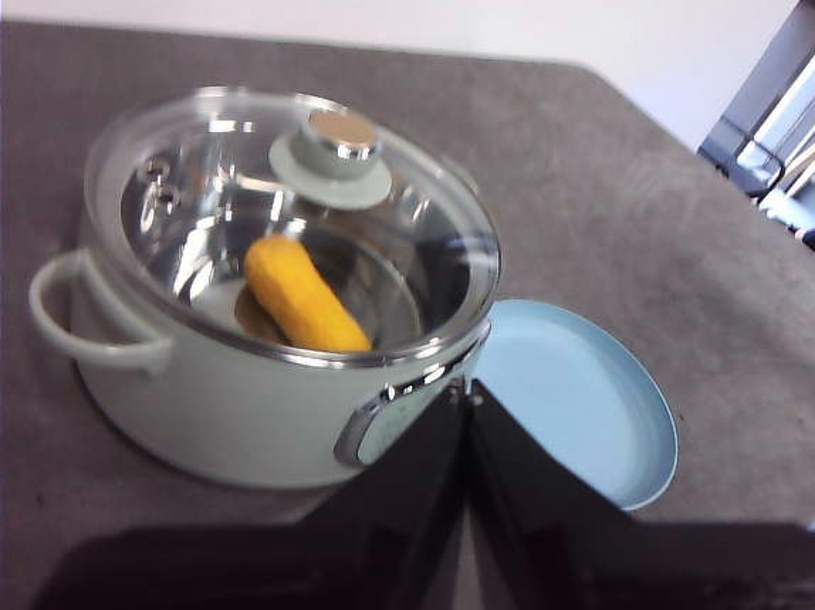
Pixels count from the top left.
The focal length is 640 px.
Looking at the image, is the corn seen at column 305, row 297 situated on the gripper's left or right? left
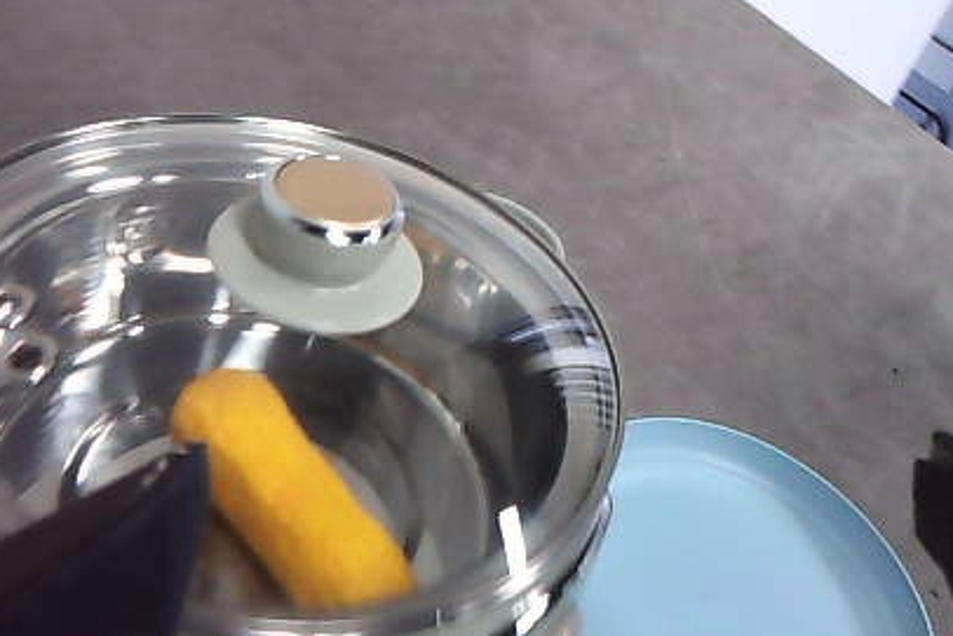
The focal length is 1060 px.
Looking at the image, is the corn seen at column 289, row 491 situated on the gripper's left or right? left
